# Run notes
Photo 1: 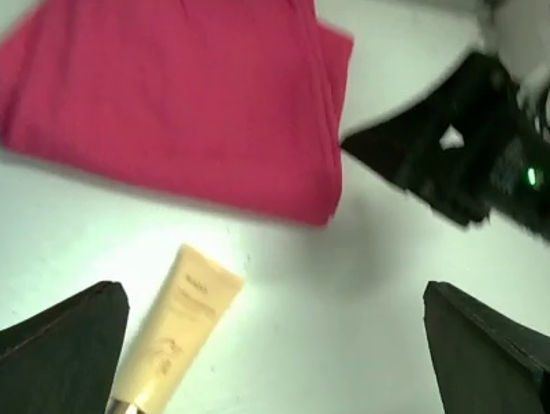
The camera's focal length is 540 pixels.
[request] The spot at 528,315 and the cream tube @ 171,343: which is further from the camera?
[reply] The spot at 528,315
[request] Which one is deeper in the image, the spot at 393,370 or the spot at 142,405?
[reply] The spot at 393,370
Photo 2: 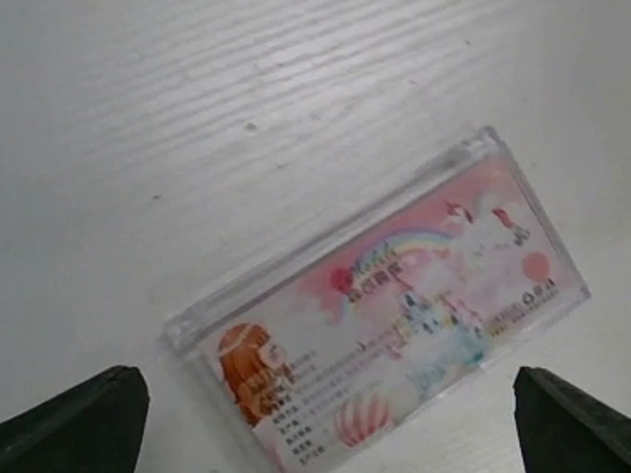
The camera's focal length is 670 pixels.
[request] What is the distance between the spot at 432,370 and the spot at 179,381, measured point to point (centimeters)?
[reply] 7.6 centimetres
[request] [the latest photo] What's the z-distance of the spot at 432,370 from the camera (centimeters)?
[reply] 19.5 centimetres
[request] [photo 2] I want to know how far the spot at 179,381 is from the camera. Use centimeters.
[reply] 20.0 centimetres
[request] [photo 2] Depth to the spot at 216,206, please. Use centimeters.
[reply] 20.6 centimetres
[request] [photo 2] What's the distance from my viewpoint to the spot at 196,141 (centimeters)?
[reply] 20.7 centimetres
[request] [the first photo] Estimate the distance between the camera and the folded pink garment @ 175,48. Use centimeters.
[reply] 42.6 centimetres
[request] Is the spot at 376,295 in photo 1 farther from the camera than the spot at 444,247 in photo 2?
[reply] Yes
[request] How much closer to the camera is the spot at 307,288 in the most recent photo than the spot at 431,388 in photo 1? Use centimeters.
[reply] 25.4 centimetres
